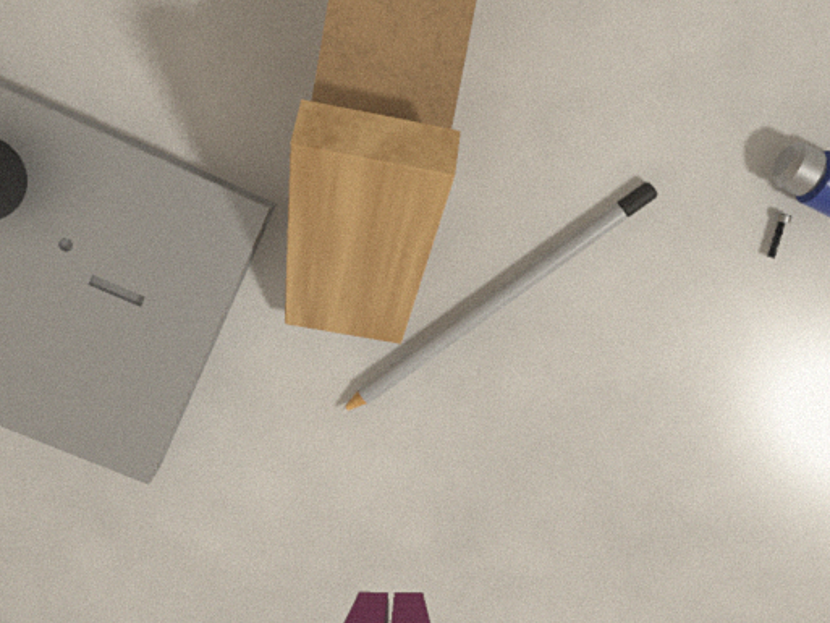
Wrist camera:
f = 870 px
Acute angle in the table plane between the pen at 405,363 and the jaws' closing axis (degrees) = 36
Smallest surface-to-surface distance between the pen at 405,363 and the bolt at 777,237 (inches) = 2
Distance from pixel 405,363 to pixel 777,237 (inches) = 6
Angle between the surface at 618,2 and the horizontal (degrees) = 0
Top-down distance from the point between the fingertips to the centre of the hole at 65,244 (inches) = 5
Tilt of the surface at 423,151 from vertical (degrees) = 51
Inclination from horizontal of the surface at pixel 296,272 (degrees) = 51
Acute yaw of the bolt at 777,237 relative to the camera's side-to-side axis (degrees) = 76
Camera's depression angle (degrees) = 77
